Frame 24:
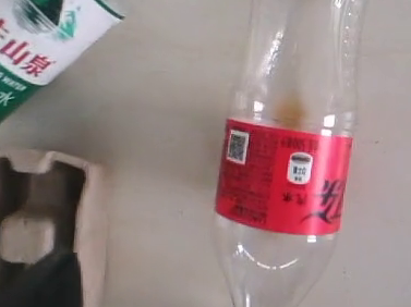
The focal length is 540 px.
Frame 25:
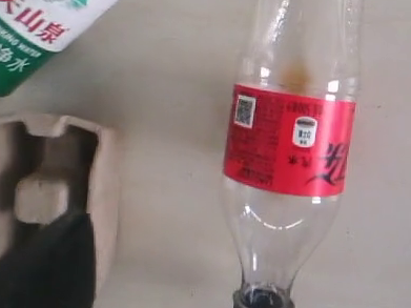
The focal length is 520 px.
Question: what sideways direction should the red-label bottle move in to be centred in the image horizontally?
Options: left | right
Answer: left

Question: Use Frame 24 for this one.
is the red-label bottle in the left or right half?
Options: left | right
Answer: right

